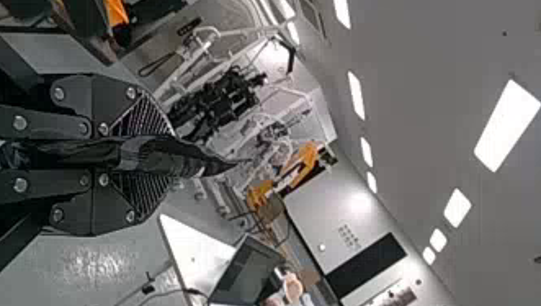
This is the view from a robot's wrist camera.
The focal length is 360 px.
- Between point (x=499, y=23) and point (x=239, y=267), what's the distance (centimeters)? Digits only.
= 230.5
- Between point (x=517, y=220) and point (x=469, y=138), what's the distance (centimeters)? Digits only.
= 102.5
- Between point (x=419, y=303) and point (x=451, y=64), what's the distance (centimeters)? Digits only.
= 710.7
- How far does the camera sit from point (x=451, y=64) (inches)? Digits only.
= 119.8
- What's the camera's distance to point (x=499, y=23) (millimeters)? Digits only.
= 2250
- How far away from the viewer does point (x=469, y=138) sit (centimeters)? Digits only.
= 348.1
